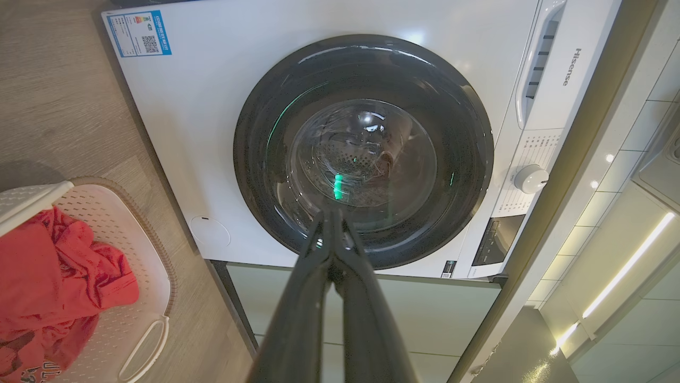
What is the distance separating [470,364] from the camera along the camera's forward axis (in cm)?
86.4

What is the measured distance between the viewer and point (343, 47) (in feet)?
1.235

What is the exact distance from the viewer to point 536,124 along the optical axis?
42.4 cm

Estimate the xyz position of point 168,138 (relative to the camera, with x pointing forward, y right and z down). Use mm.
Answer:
(540, -357, -95)

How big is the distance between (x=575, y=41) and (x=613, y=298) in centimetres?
122.2

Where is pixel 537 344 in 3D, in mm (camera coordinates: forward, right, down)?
(1216, 962, 782)

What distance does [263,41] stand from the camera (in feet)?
1.354

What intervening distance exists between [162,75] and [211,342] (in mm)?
845

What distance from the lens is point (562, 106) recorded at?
404 mm

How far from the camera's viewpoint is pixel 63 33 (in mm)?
394

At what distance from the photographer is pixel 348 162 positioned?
53.1 centimetres

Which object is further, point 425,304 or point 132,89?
point 425,304

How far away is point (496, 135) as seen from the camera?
43.9 cm

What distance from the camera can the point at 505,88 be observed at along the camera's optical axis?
399 millimetres

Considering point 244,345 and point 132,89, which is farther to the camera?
point 244,345

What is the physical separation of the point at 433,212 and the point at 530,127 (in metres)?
0.222

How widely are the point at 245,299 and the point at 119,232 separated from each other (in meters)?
0.552

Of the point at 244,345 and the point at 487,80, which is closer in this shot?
the point at 487,80

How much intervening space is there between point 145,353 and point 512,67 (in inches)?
28.35

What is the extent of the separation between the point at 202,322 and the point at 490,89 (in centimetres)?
97.7

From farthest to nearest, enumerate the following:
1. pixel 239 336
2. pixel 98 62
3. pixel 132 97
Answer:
pixel 239 336
pixel 132 97
pixel 98 62

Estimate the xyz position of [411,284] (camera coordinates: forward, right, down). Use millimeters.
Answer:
(709, 197, 275)

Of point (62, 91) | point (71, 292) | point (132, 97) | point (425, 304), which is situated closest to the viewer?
point (71, 292)
